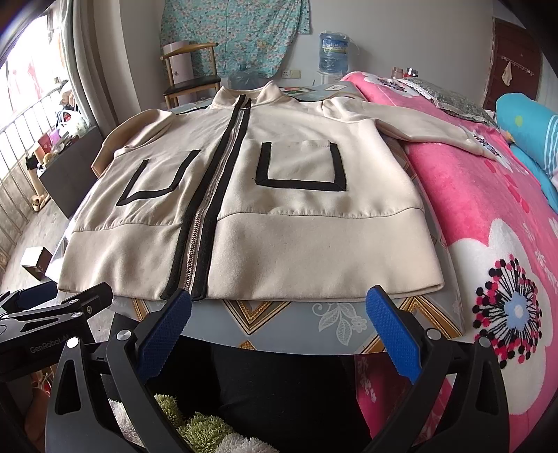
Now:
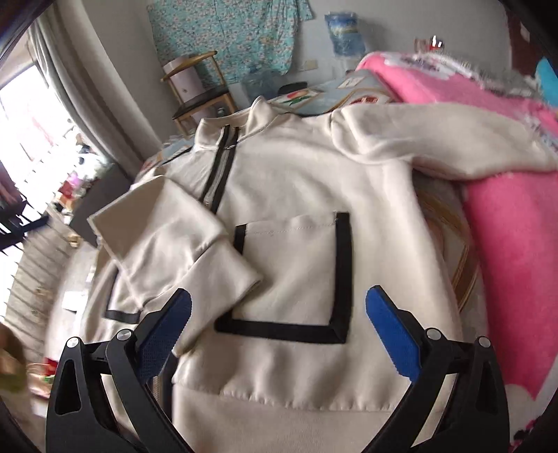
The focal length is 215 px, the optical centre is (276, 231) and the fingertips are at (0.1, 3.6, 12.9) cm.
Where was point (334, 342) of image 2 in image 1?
[339, 190]
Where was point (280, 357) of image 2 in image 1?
[307, 194]
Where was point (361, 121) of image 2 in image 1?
[344, 104]
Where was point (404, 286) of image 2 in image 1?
[375, 171]
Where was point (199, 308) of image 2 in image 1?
[239, 176]
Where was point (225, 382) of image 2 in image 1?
[270, 209]
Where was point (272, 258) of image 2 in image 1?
[290, 156]
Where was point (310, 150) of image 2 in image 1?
[308, 115]
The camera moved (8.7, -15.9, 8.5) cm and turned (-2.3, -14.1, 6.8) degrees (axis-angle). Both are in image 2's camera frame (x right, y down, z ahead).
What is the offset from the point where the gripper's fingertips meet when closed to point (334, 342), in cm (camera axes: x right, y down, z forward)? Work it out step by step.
Same point in image 1: (339, 190)
Lens distortion: too large to triangulate
Depth ~ 14.4 cm
Right of the camera ~ 4.4 cm
Down from the camera ~ 8.4 cm
From the fingertips = (right, down, depth) - fingertips = (4.4, 8.4, 14.4) - (0.1, 3.6, 12.9) = (4.3, 4.8, 1.5) cm
Would closing now pinch that exact spot? no
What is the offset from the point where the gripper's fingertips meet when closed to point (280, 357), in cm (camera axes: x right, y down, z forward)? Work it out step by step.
Same point in image 1: (307, 194)
Lens distortion: too large to triangulate
Depth ~ 14.6 cm
Right of the camera ~ 0.3 cm
Down from the camera ~ 9.8 cm
From the fingertips = (right, down, depth) - fingertips = (0.3, 9.8, 14.6) - (0.1, 3.6, 12.9) = (0.2, 6.2, 1.7) cm
Would closing now pinch that exact spot? no
